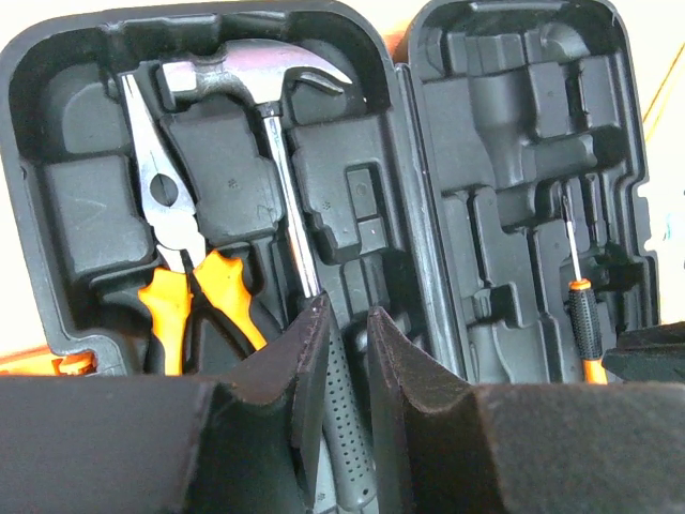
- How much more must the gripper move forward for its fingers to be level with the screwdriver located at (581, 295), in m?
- 0.055 m
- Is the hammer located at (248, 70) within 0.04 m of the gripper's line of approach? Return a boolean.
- False
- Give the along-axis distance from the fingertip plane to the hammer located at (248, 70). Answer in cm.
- 7.7 cm
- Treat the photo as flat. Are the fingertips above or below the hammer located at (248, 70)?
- Below
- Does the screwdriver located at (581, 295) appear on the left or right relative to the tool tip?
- Right
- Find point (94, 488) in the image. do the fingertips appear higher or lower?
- Higher
